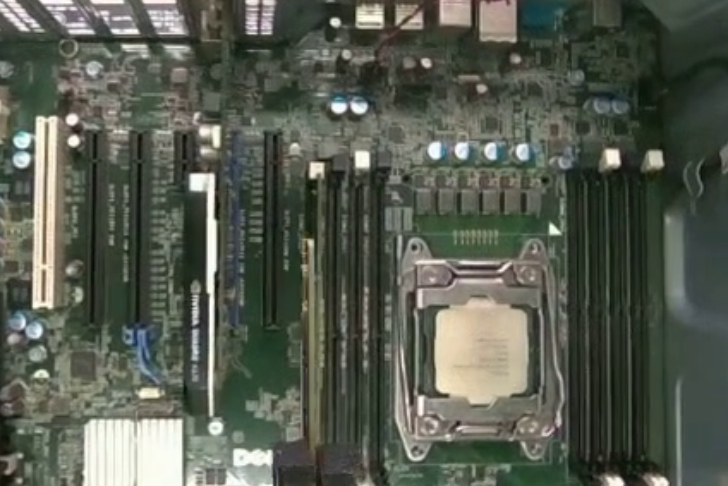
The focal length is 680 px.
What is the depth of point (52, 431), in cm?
31.2
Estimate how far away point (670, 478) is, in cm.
31.5
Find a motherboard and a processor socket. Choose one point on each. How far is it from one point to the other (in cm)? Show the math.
Motherboard: pixel (351, 241), depth ≈ 31.8 cm
Processor socket: pixel (476, 339), depth ≈ 31.2 cm
Offset across the image ≈ 7.2 cm
Depth offset = 31.8 - 31.2 = 0.6 cm
Straight-line distance = √(offset across the image² + depth offset²) = √(7.2² + 0.6²) = 7.2 cm
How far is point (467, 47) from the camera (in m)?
0.319
